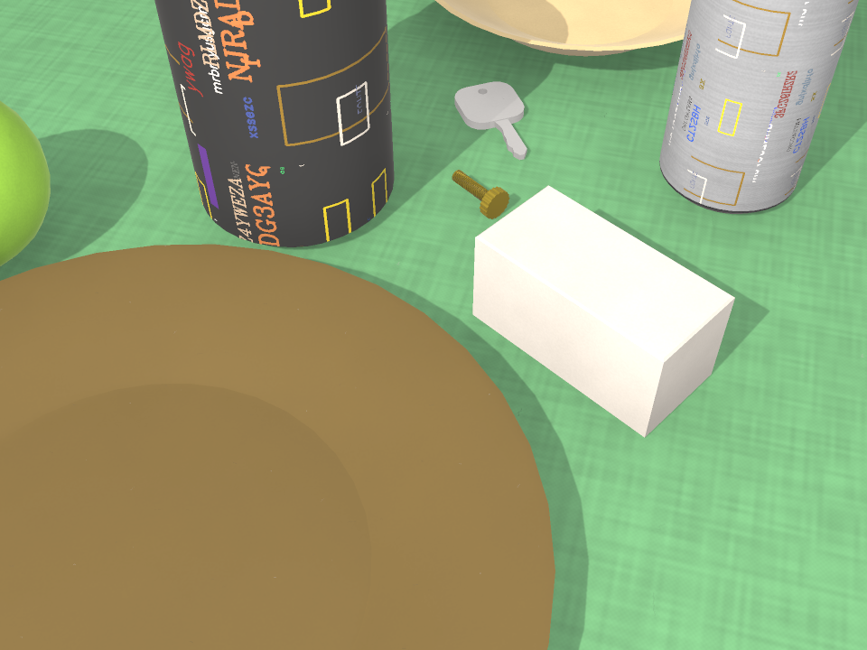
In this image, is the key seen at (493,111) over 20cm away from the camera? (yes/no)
Yes
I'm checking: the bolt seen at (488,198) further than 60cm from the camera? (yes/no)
No
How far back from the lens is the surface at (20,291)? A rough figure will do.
Around 34cm
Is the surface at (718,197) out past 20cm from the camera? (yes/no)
Yes
